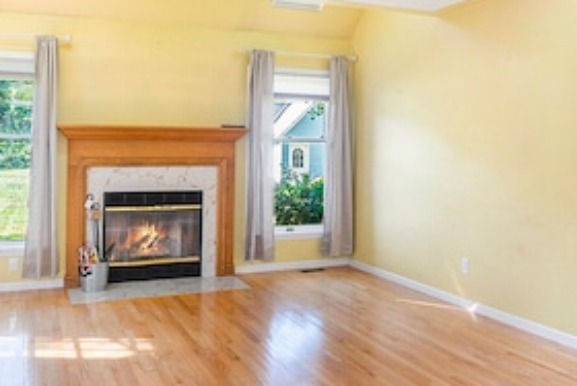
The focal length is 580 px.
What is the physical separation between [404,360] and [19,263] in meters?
3.62

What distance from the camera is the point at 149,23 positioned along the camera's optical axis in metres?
5.67

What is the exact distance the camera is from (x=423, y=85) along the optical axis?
539 cm

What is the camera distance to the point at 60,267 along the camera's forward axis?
18.0 feet

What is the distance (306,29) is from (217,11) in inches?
41.1

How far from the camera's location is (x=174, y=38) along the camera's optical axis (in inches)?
227

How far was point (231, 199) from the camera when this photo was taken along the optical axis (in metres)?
6.01

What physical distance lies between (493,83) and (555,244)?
4.42ft

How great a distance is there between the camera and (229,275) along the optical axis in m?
6.02

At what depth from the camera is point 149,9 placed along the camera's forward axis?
5520 mm

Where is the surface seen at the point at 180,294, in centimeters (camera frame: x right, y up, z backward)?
(-97, -90, -534)

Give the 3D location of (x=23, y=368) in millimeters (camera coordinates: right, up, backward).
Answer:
(-1581, -1037, -3587)

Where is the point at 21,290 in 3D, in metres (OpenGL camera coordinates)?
(-2.41, -0.86, -5.38)

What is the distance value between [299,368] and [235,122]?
10.3 ft

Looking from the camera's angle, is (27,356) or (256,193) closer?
(27,356)

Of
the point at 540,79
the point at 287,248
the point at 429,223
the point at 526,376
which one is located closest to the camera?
the point at 526,376

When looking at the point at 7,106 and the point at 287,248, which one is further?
the point at 287,248

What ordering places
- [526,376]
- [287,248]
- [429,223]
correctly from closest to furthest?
1. [526,376]
2. [429,223]
3. [287,248]

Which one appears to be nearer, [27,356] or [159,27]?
[27,356]

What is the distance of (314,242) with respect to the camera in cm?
648

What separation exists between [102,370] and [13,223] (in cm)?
254

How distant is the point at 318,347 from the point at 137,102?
3.10 meters

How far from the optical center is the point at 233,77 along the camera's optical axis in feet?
19.7
